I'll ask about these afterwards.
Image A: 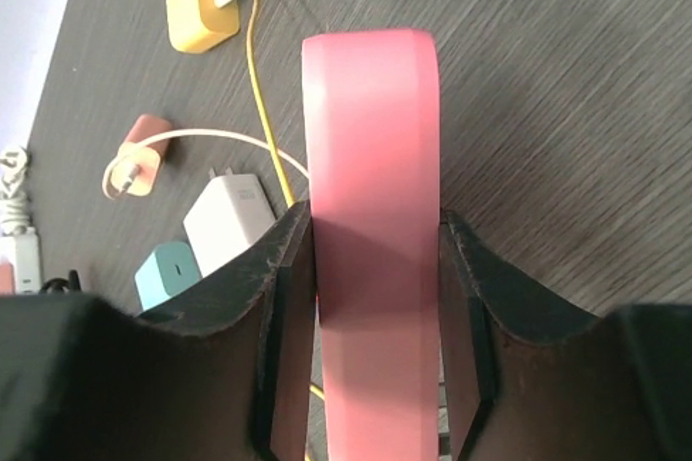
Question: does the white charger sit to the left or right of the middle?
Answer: left

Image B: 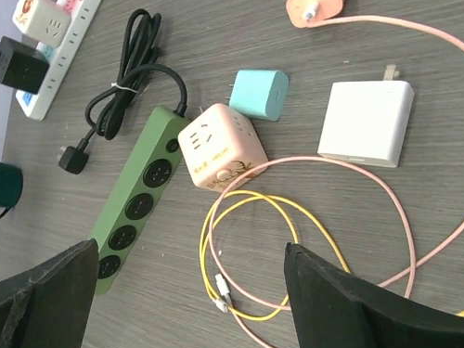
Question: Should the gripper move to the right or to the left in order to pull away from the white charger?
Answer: left

